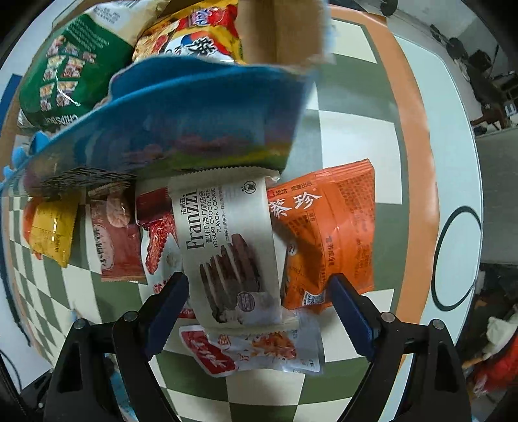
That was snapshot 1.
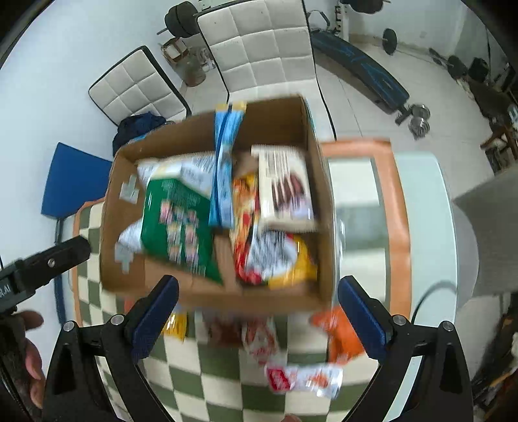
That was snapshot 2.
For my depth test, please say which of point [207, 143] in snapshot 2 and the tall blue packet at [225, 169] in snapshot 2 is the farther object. point [207, 143] in snapshot 2
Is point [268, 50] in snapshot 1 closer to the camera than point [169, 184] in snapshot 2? yep
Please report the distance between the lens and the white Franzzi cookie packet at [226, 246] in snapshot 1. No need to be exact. approx. 5 inches
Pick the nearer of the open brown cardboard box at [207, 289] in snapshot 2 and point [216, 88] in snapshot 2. the open brown cardboard box at [207, 289] in snapshot 2
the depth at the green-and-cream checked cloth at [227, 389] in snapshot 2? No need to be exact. approx. 10 inches
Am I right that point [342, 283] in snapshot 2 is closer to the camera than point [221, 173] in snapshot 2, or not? yep
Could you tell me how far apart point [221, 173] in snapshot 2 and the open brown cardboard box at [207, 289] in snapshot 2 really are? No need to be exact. approx. 7 inches
